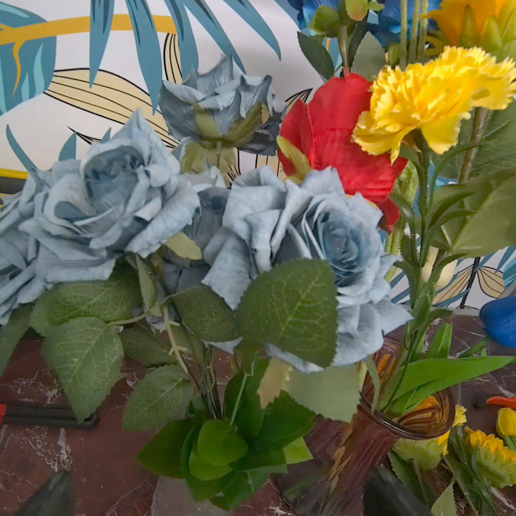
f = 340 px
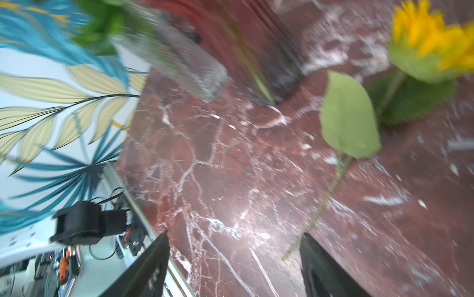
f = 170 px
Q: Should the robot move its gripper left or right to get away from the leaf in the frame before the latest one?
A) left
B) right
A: B
